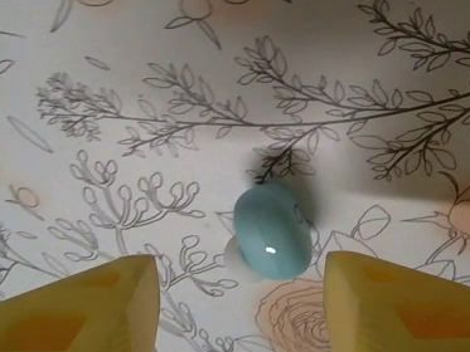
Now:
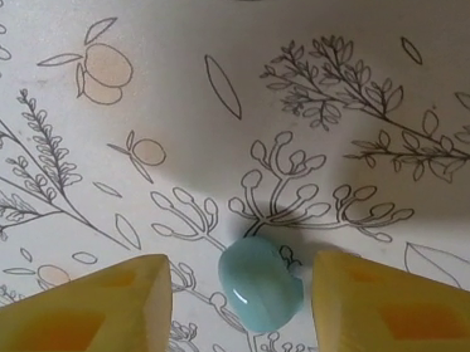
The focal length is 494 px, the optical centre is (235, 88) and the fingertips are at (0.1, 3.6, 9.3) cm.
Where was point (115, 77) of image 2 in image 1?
out of view
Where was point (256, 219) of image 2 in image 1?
[114, 227]
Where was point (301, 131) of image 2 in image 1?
[87, 147]
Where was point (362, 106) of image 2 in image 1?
[103, 114]
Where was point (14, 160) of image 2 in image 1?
out of view
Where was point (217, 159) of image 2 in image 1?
[61, 187]
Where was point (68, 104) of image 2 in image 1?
out of view
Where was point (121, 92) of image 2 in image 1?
out of view
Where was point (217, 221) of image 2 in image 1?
[95, 238]
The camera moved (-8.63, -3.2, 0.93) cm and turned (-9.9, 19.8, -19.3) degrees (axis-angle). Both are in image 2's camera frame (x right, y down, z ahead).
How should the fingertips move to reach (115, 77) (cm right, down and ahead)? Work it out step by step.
Same point in image 1: out of view, so can't triangulate
Depth ≈ 9.2 cm
Right of the camera = (x - centre x) · depth / focal length = (115 - 235) · 9.2 / 494 = -2.2 cm
Down from the camera = (y - centre y) · depth / focal length = (77 - 88) · 9.2 / 494 = -0.2 cm
Offset = (right, down, depth) - fingertips = (-2.2, -0.2, 9.2) - (0.1, 3.6, 9.3) = (-2.3, -3.8, -0.1) cm
If I closed now, would that point be between the fingertips? no
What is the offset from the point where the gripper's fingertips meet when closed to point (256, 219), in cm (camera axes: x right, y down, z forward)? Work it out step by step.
Same point in image 1: (114, 227)
Lens distortion: small
With the camera's turn undone = (114, 227) rotated by (9.9, -19.8, 19.3) degrees = (-116, 70)
Disparity in x = -116 - 256 = -372 px
Pixels from centre = -116 - 235 = -351 px
Depth = (focal length · move right - pixels from centre · move ahead) / disparity = (494 · (-8.63) - (-351) · 0.93) / (-372) = (-4263.22 - (-326.43)) / (-372) = -3936.79 / (-372) = 10.6 cm
Right of the camera = (x - centre x) · depth / focal length = (256 - 235) · 10.6 / 494 = 0.5 cm
Down from the camera = (y - centre y) · depth / focal length = (219 - 88) · 10.6 / 494 = 2.8 cm
Offset = (right, down, depth) - fingertips = (0.5, 2.8, 10.6) - (0.1, 3.6, 9.3) = (0.4, -0.8, 1.3) cm
If I closed now, would that point be between the fingertips? maybe
